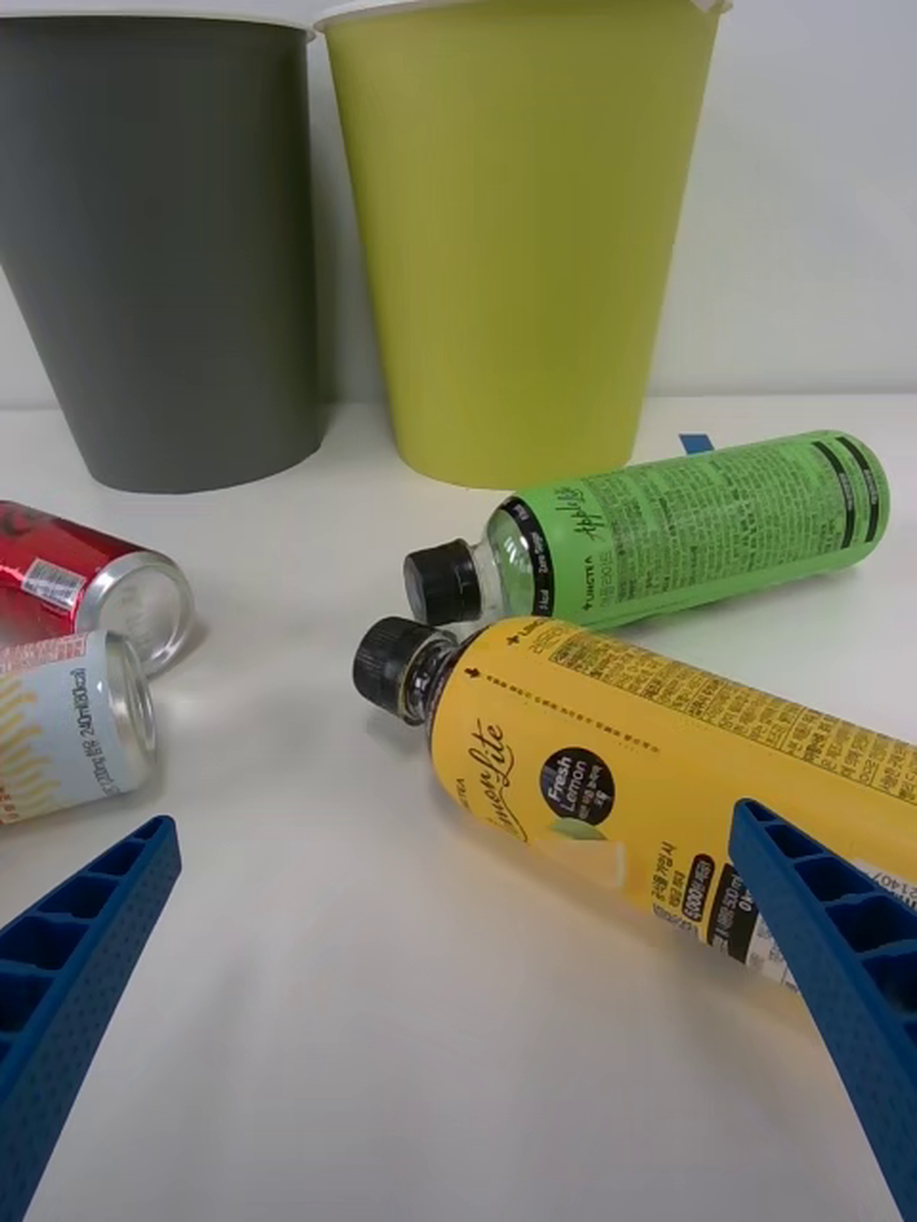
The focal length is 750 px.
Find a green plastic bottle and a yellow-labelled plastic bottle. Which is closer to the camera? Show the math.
Green plastic bottle: at (700, 526), depth ≈ 28.9 cm
Yellow-labelled plastic bottle: at (648, 791), depth ≈ 17.3 cm
Comparison: 17.3 < 28.9
Closer: yellow-labelled plastic bottle
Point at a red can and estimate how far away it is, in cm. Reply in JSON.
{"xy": [79, 571], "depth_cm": 28.0}
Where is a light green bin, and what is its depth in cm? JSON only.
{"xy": [522, 230], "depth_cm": 35.6}
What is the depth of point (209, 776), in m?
0.255
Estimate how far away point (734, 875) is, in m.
0.162
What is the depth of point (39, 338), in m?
0.425
